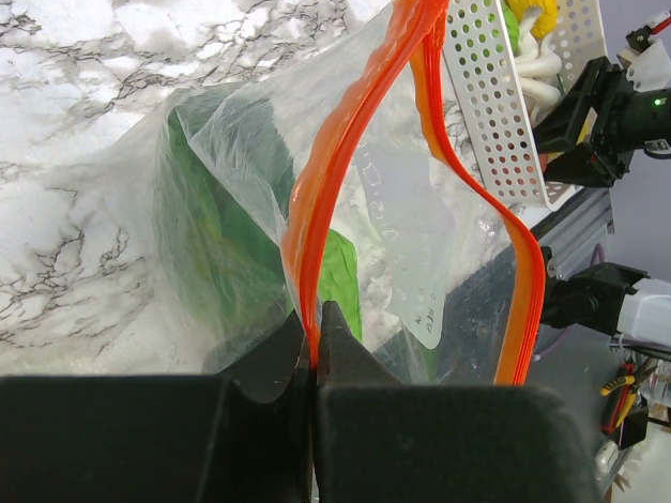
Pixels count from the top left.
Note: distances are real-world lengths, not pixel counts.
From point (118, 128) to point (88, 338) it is 15cm.
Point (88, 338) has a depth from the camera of 29cm.
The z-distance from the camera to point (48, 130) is 27cm.
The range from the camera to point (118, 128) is 29cm.
